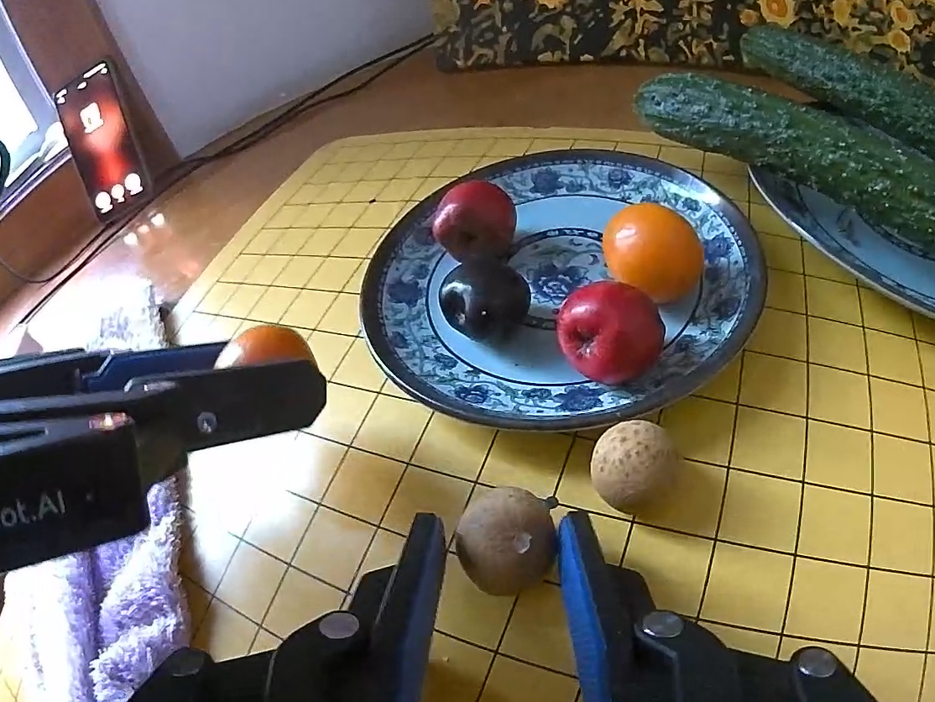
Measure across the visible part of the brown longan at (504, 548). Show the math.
Real size ~ 2.7 cm
Edges: (504, 486), (504, 596)
Size in the image = 596 - 486 = 110 px
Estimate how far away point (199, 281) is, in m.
0.257
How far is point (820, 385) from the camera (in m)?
0.146
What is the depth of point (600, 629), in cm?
7.9
